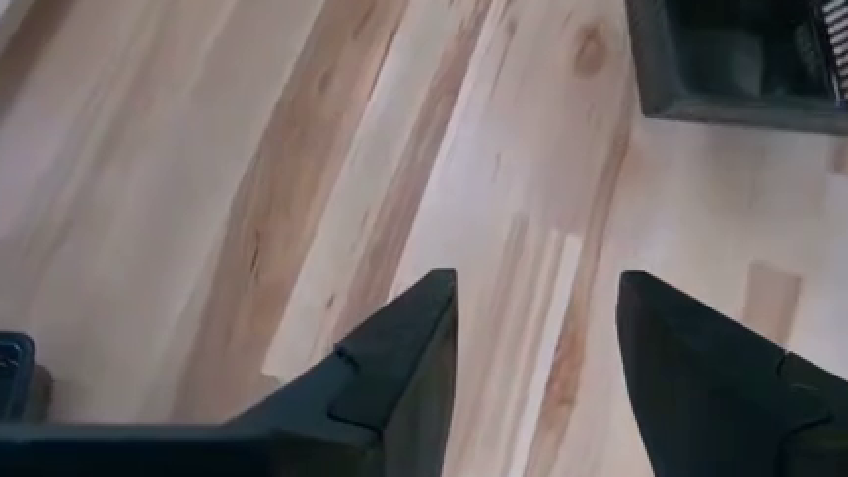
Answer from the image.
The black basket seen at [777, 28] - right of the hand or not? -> Yes
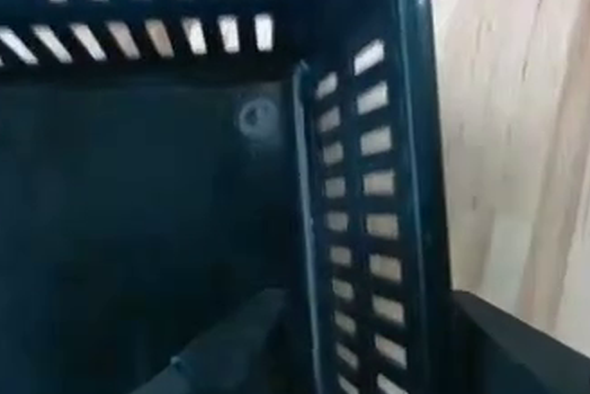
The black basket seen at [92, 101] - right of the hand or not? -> No
